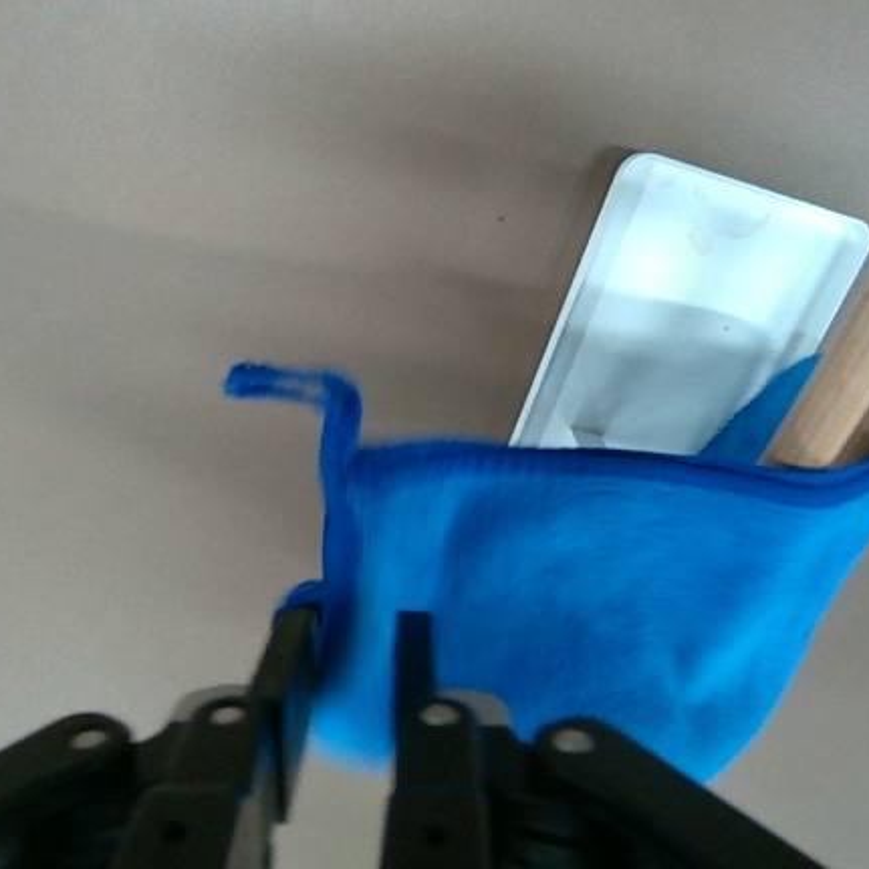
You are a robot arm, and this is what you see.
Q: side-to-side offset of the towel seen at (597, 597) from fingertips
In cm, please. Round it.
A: 6 cm right
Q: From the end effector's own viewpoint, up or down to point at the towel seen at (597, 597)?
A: up
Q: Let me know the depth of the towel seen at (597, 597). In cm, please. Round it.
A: 18 cm
